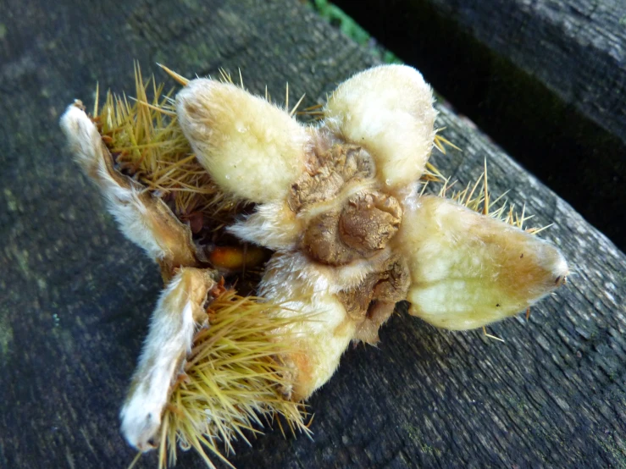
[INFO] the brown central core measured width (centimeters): 1.5
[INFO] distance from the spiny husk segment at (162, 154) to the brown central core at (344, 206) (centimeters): 2.8
